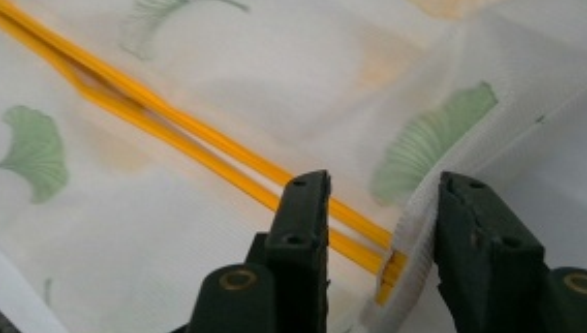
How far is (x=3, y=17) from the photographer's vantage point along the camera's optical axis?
251 mm

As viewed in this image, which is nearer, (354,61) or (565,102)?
(565,102)

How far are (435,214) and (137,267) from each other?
0.13 meters

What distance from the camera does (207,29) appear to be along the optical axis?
200mm

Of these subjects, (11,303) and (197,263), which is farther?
(11,303)

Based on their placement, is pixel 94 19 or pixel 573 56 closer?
pixel 573 56

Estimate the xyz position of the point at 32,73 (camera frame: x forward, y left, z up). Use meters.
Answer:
(0.233, 0.127, 0.045)

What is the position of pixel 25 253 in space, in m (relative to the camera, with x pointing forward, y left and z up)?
(0.207, 0.116, -0.038)

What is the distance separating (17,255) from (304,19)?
6.35 inches

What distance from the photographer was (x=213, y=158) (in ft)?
0.60

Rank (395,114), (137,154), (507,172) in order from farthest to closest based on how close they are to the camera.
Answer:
(137,154)
(395,114)
(507,172)

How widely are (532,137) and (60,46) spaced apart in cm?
21.5

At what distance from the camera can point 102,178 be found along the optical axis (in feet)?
0.66

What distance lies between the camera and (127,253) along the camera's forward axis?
18.6 centimetres

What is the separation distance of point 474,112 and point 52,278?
0.18 metres

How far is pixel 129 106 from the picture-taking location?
205mm

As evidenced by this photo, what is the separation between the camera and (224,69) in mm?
191

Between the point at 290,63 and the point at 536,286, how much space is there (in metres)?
0.14

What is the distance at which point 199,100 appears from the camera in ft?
0.63

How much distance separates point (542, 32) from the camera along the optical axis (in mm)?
148

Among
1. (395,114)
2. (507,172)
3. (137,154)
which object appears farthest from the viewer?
(137,154)

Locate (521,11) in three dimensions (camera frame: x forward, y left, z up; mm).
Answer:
(154, -82, 56)

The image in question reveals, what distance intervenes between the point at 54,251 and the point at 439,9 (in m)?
0.19
